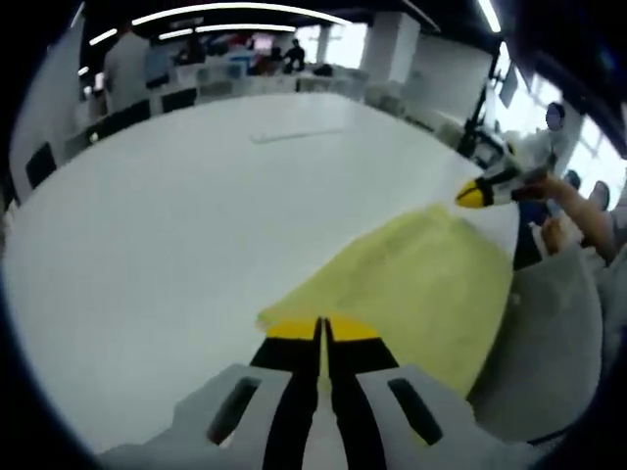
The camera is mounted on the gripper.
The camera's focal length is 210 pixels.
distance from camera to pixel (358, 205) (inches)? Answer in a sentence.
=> Seen from the camera, pixel (358, 205) lies at a depth of 12.9 inches.
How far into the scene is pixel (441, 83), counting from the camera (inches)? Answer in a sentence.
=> Measured from the camera, pixel (441, 83) is 123.0 inches away.
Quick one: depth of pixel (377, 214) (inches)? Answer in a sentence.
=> The z-distance from the camera to pixel (377, 214) is 12.5 inches.
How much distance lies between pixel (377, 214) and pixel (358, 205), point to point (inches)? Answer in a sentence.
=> The real-world distance between pixel (377, 214) and pixel (358, 205) is approximately 1.4 inches.
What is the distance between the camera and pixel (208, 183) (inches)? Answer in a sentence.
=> Seen from the camera, pixel (208, 183) lies at a depth of 12.4 inches.
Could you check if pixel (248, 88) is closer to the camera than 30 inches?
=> no
